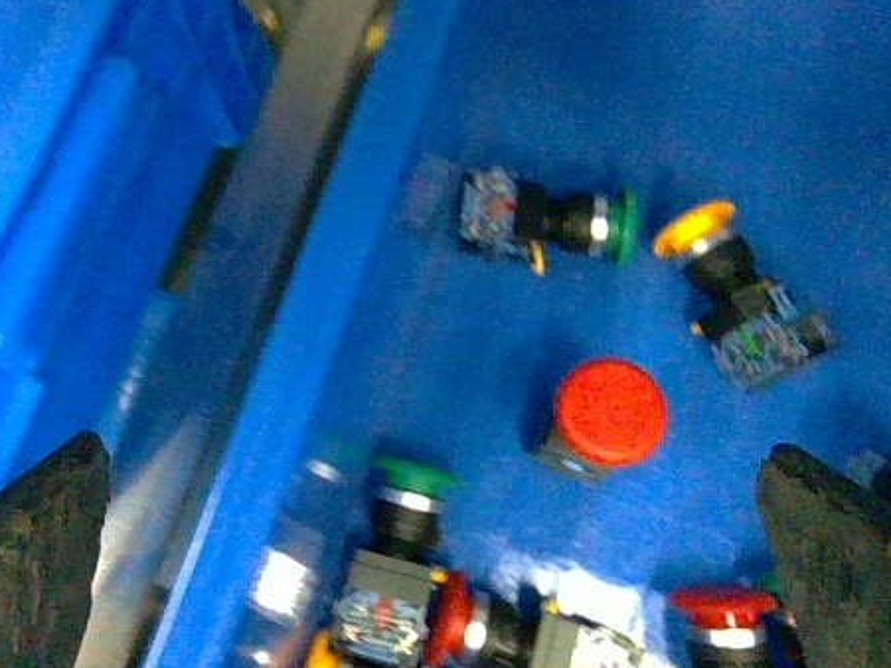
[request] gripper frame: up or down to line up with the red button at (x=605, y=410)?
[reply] In the gripper's own frame, pointing straight at the red button at (x=605, y=410) requires the gripper to move down.
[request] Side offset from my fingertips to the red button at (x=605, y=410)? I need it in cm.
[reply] The arm's lateral step to align the jaws with the red button at (x=605, y=410) is 7.5 cm to the right.
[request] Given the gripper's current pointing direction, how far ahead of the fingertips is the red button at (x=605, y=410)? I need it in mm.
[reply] Along where the gripper points, the separation between its tips and the red button at (x=605, y=410) is 129 mm.
